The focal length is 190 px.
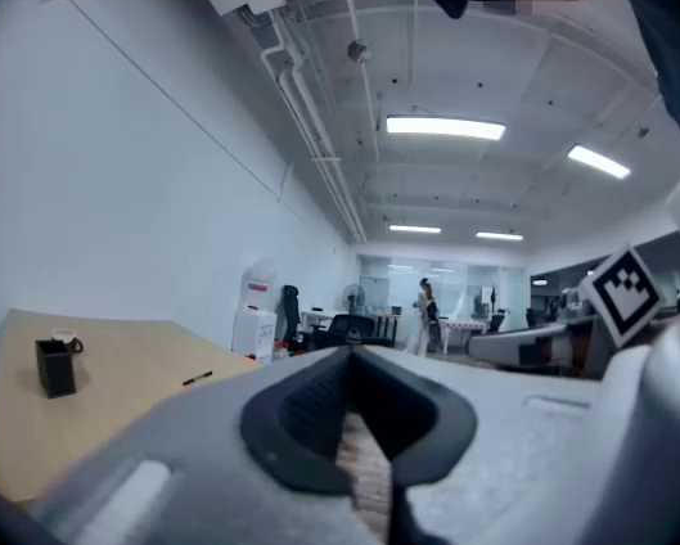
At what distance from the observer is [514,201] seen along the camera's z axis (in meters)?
3.578

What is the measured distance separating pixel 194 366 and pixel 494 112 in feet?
12.237

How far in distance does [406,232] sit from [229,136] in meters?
4.839

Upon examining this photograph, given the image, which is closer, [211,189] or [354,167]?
[211,189]

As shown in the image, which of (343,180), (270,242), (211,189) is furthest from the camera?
(343,180)

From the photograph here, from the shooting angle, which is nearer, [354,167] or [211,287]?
[211,287]

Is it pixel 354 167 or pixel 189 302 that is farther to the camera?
pixel 354 167

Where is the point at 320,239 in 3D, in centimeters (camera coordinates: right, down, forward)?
(-37.6, -63.5, 373.0)

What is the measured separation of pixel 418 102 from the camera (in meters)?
1.817

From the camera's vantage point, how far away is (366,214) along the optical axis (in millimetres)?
5269

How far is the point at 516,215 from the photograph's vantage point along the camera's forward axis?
147.75 inches

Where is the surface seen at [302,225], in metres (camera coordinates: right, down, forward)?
(-0.587, -0.730, 2.954)

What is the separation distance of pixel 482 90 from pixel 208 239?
3.371 meters

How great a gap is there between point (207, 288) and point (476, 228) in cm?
612.4

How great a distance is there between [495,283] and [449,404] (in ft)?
20.243

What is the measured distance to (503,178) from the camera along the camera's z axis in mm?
3011

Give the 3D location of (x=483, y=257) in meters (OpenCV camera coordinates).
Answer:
(3.984, -0.333, 4.643)

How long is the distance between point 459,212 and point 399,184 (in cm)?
188.3

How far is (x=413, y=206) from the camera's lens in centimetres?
447.0

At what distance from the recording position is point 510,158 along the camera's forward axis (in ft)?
8.172

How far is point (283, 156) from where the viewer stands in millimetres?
2167

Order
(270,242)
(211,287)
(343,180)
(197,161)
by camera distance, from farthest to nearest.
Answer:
(343,180), (270,242), (211,287), (197,161)

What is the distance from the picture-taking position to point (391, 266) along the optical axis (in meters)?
5.230
